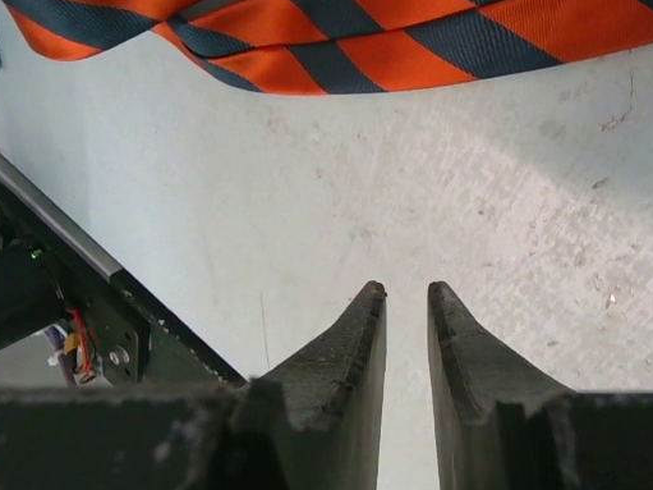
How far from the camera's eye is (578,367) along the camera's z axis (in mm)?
184

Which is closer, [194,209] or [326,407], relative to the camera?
[326,407]

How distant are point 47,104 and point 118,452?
36.4 centimetres

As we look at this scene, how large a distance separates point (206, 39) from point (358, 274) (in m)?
0.110

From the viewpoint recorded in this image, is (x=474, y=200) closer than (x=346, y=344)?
No

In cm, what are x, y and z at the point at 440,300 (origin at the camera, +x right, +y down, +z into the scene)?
(2.6, 1.2, 12.3)

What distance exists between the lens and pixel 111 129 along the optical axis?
0.315 metres

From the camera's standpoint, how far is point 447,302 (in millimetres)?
122

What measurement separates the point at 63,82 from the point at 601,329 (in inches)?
12.15

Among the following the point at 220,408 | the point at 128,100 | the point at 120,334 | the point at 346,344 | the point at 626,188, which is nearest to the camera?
the point at 220,408

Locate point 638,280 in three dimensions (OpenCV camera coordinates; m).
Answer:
(0.095, 0.011, 0.157)

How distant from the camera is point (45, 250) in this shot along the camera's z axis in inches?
16.21

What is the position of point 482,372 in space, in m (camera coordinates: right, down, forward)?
(0.024, 0.020, 0.083)

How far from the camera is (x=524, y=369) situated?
0.277 ft

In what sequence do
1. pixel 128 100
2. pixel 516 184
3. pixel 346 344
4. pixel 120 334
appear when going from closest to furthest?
pixel 346 344
pixel 516 184
pixel 128 100
pixel 120 334

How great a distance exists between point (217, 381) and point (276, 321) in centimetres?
8.7

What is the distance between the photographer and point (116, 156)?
0.325 meters

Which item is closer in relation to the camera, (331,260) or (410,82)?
(410,82)

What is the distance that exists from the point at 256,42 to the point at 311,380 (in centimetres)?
15.4

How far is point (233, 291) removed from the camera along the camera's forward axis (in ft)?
1.001

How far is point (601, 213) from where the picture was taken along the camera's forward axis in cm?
15.6

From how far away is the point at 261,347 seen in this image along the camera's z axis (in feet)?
1.018

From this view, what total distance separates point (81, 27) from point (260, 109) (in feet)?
0.228
